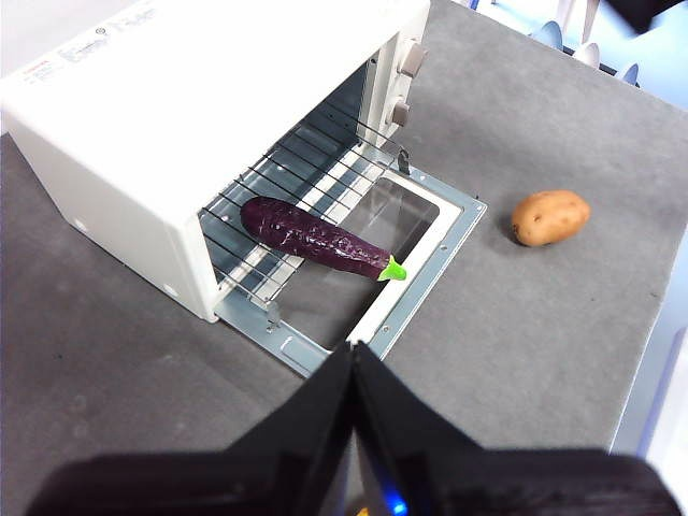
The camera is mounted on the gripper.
estimated depth of the oven at 205,129: 37.3 cm
pixel 454,23 camera range: 83.0 cm
